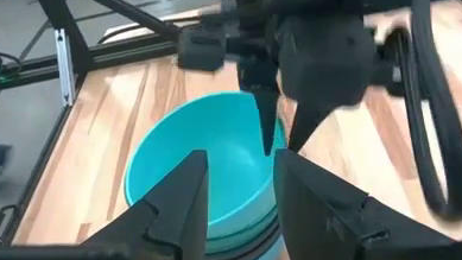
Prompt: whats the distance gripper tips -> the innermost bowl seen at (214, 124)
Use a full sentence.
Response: The Euclidean distance from the gripper fingertips to the innermost bowl seen at (214, 124) is 0.289 meters.

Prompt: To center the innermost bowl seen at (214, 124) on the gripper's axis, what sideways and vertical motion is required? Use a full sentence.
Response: In the gripper's frame, pointing the fingers straight at the innermost bowl seen at (214, 124) calls for a shift of 0.001 meters right and 0.110 meters down.

